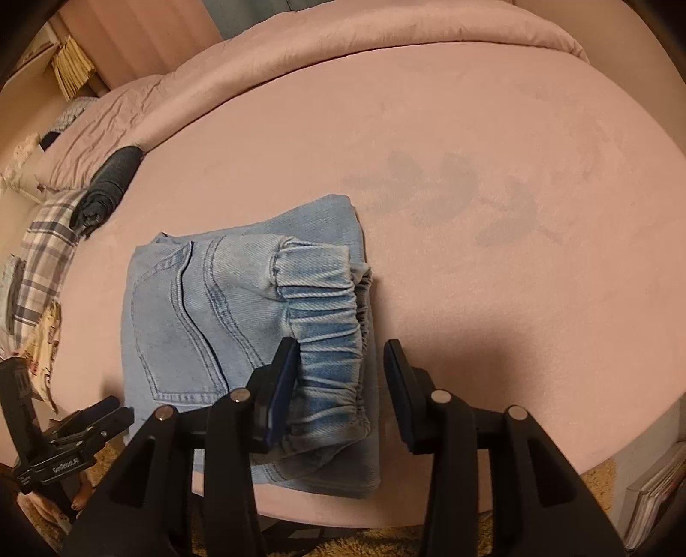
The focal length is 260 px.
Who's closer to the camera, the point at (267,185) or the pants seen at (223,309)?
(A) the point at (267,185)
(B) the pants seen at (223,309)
(B)
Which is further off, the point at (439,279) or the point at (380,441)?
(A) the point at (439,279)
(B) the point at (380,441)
(A)
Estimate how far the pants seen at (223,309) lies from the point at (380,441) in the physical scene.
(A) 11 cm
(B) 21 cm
(A)
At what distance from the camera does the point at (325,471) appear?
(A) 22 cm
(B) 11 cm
(B)
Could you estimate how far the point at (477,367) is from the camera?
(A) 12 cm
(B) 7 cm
(A)
